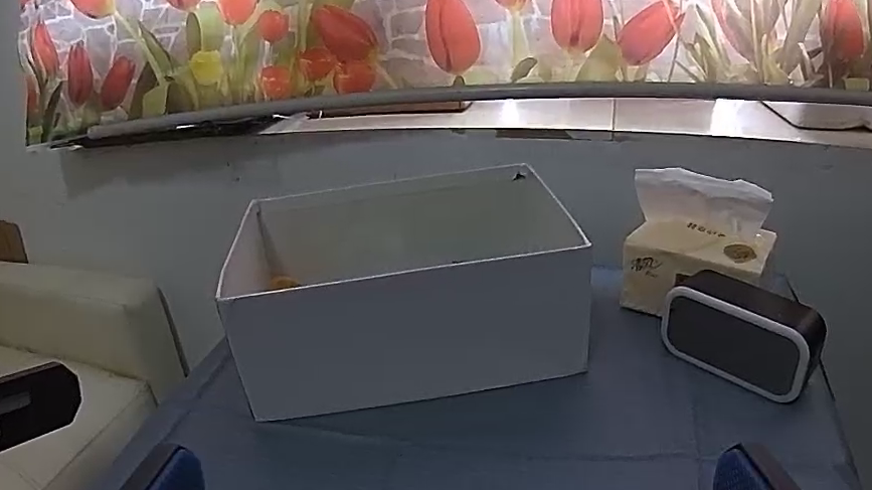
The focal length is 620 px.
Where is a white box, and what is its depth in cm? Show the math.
Position in the image: (438, 286)
Opposite edges: (220, 316), (589, 265)
Span in pixels = √((589 − 220)² + (316 − 265)²) = 373 px
Real span ≈ 27.9 cm
Distance from the camera = focal length × real span ÷ span in pixels = 620 × 27.9 ÷ 373 = 46.4 cm
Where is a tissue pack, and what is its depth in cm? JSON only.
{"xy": [700, 222], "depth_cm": 54.1}
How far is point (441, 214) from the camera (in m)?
0.64
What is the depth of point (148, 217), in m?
0.95
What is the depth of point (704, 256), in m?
0.52
